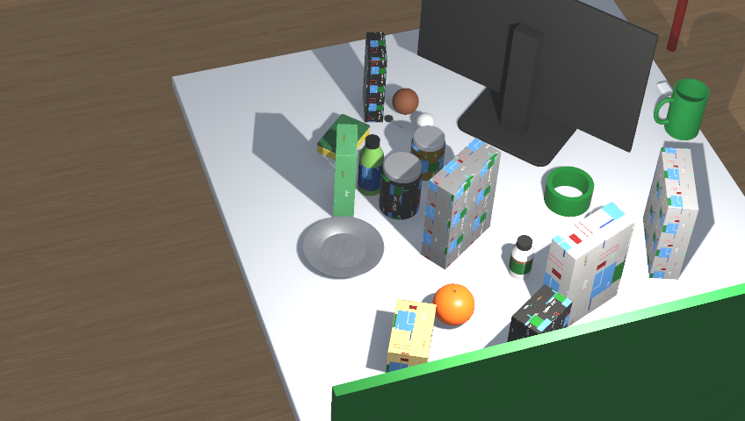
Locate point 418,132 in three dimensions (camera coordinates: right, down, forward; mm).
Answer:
(93, -157, 3184)

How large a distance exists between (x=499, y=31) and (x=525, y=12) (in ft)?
0.298

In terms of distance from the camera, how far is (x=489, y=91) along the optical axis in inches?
134.18

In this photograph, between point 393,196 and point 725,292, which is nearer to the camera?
point 725,292

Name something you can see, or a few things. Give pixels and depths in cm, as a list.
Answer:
- charger (664,90): 341.8 cm
- box (670,213): 294.5 cm

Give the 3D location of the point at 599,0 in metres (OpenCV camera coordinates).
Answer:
(0.526, -0.487, 3.647)

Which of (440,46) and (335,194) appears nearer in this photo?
(335,194)

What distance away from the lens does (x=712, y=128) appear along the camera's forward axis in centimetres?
440.4

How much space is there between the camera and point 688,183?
2976 mm

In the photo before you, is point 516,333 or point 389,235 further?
point 389,235

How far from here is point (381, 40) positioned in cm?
325.2

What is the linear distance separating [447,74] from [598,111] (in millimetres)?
405

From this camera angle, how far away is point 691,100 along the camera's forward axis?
132.05 inches

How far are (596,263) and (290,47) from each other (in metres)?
1.864

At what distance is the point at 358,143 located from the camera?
129.08 inches

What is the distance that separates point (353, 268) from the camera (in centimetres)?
305.5

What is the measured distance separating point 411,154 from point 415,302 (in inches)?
13.08

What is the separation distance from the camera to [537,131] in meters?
3.333
